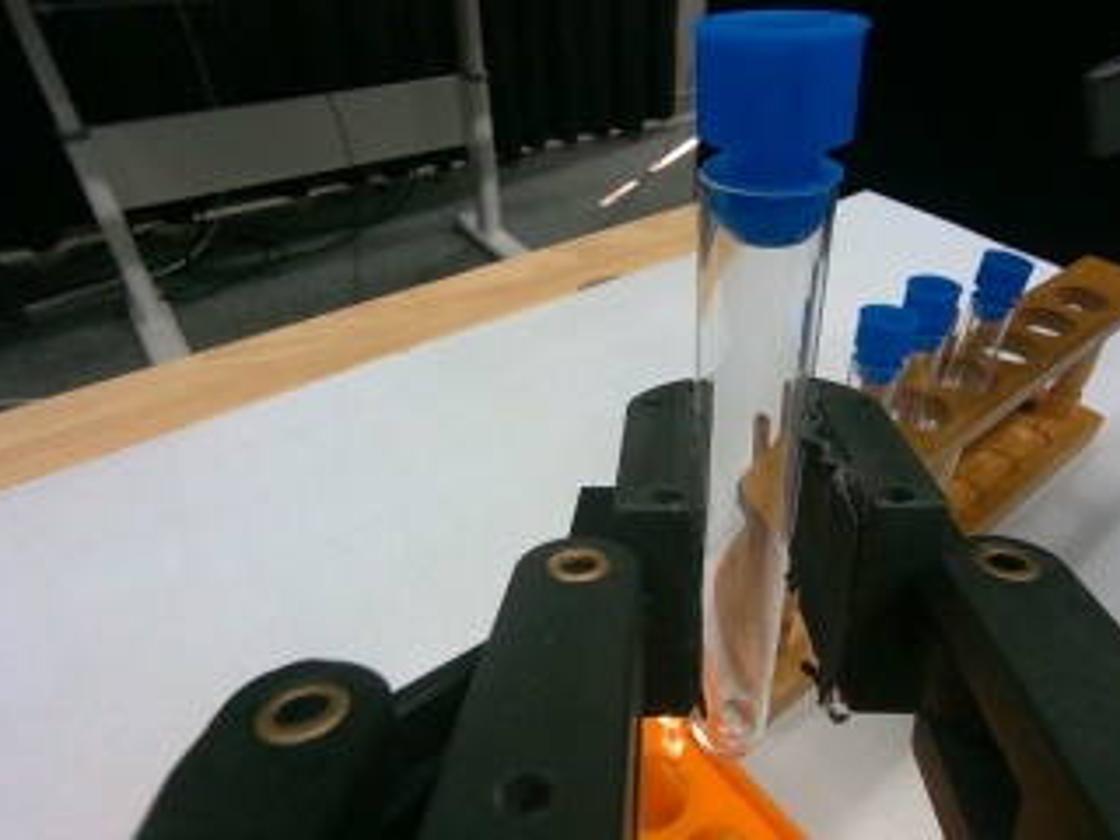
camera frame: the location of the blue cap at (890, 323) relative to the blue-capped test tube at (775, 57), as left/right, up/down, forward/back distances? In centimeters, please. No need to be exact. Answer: 5 centimeters right; 0 centimeters down; 15 centimeters forward
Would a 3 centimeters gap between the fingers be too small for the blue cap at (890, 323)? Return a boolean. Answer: false
